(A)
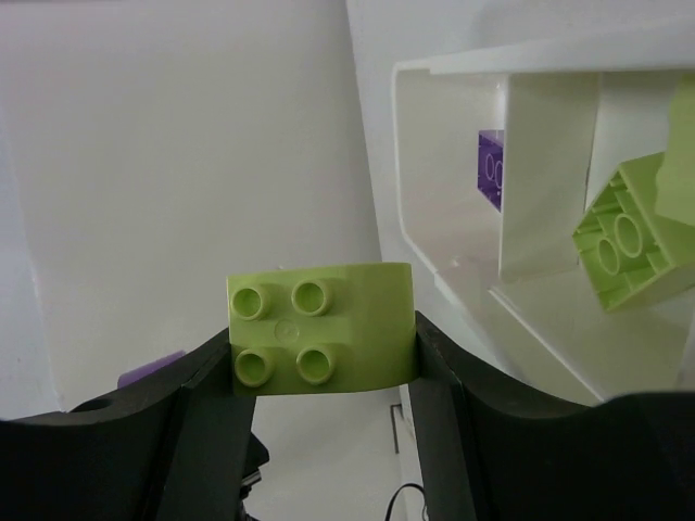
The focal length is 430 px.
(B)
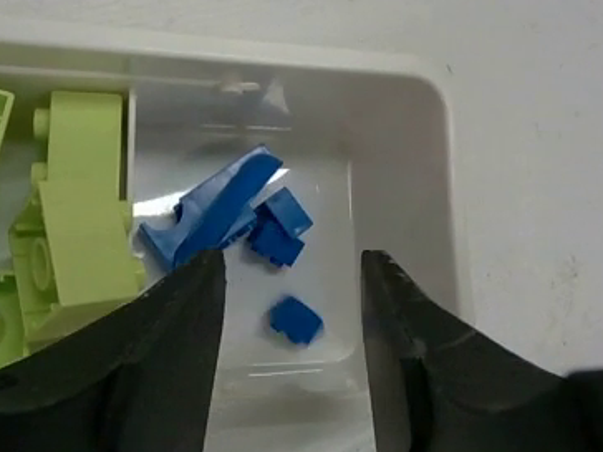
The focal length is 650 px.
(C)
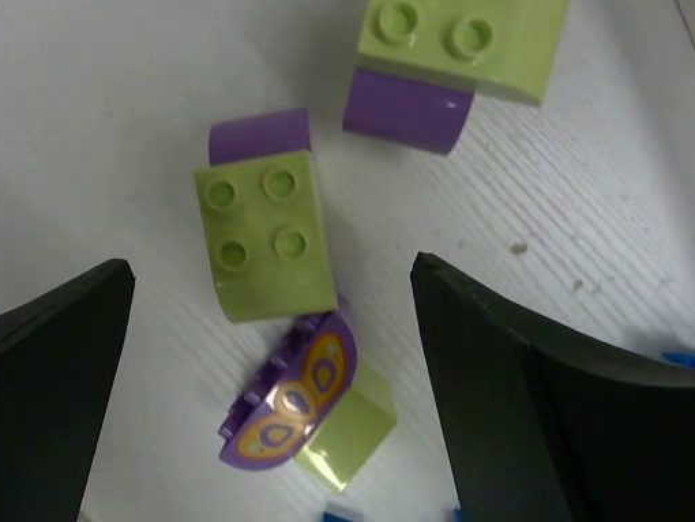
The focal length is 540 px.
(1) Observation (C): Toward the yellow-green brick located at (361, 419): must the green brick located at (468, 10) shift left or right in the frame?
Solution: left
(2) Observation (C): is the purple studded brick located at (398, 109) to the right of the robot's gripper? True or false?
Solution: true
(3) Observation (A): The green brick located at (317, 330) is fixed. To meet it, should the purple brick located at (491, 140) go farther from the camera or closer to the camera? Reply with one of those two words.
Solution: closer
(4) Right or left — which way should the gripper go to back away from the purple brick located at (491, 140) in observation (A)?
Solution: left
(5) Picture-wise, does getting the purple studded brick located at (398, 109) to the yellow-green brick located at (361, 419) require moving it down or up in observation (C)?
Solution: down
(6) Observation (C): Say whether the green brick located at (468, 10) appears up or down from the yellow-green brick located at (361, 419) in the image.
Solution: up
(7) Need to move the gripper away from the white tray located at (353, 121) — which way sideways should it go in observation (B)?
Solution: left
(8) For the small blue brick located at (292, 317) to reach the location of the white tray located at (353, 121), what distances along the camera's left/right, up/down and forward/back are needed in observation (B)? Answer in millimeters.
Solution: right: 20; up: 65; forward: 2
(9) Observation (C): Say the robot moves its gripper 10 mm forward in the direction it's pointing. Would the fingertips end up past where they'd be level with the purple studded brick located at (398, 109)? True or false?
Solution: false
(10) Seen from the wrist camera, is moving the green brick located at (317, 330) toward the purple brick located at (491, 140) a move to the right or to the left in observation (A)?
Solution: right
